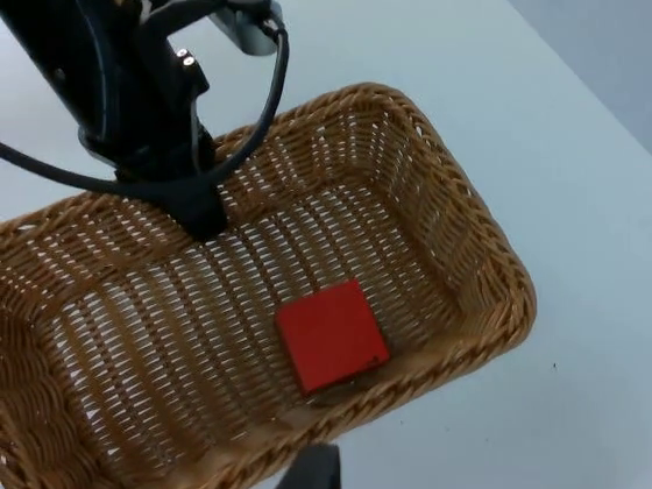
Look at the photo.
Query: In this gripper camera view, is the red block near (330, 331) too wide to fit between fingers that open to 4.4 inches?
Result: No
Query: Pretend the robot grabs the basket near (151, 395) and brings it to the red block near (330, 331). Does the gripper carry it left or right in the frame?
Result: Right
